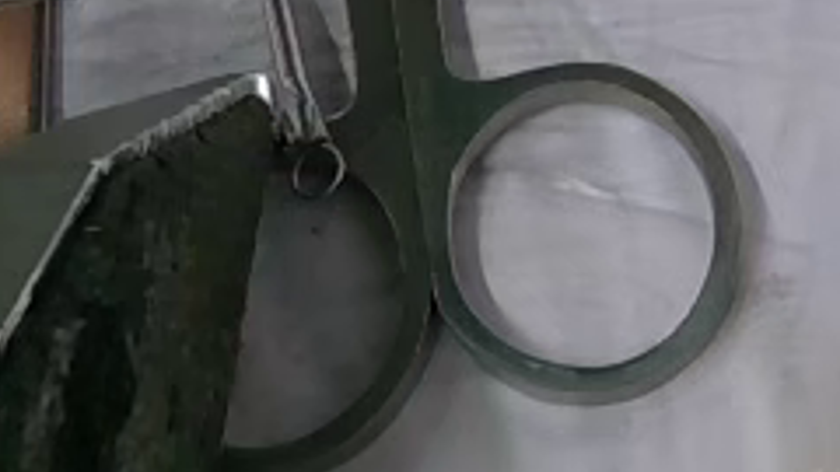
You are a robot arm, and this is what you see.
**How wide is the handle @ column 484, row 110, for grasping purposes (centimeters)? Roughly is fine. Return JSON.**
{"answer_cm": 2}

